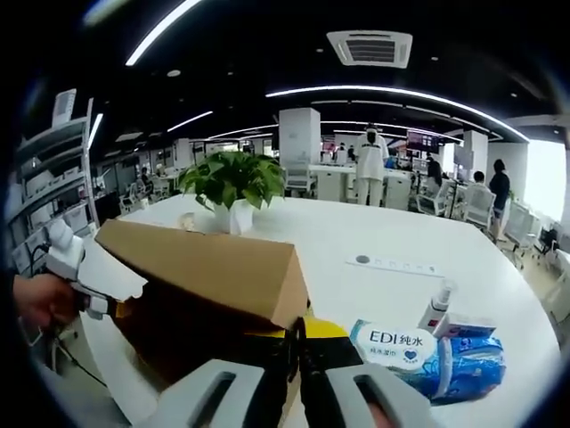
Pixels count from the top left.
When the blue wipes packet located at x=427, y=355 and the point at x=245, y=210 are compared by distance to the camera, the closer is the blue wipes packet located at x=427, y=355.
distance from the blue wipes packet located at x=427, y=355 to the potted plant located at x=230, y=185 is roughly 0.59 metres
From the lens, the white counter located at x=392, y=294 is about 0.35 metres away.
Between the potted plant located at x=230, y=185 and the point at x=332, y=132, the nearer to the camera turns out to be the potted plant located at x=230, y=185.
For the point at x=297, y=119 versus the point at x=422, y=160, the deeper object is the point at x=297, y=119.
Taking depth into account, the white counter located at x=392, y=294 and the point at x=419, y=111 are 6.03 metres apart.
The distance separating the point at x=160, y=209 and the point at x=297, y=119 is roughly 4.95 metres.
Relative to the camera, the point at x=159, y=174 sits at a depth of 4.51 metres.
